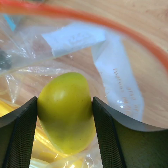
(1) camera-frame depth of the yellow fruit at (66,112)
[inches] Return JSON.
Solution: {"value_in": 4.7}
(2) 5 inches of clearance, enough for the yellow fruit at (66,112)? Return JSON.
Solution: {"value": true}
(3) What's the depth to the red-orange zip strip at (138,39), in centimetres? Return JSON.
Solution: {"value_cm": 28.2}
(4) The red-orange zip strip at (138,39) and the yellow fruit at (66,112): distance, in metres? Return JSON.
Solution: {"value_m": 0.251}
